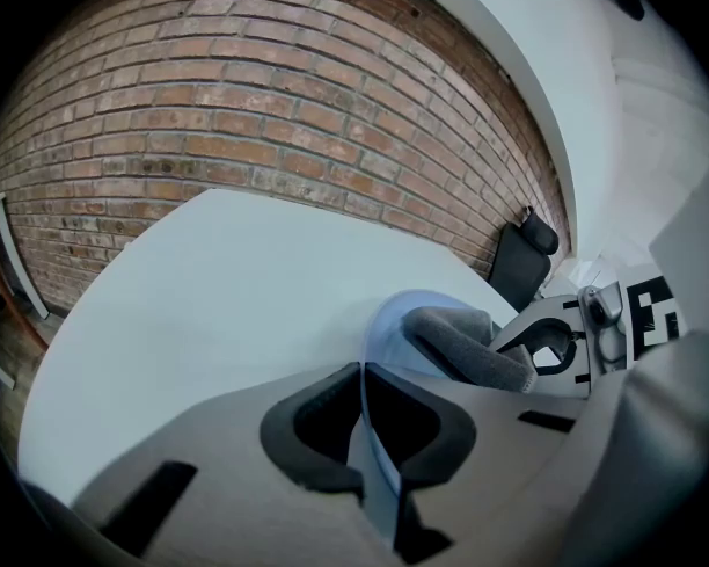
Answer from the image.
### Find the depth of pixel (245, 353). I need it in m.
Depth: 0.118 m.

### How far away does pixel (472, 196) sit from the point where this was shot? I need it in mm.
Somewhere near 548 mm.

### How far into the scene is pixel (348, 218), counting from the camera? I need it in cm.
I'd say 47.1 cm.

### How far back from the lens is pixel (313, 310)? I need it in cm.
Roughly 17.9 cm.

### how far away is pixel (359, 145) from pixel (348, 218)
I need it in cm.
Somewhere around 19.6 cm.

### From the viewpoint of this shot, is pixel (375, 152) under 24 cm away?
No

